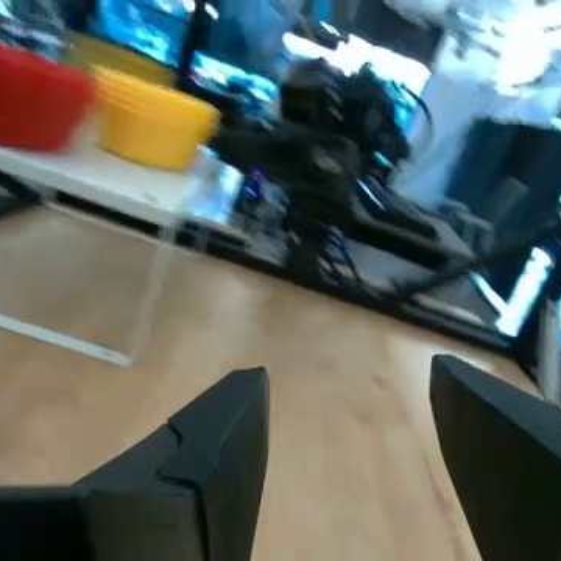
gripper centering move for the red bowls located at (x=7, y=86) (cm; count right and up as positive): (-20, 7)
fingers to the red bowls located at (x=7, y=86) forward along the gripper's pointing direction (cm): 26
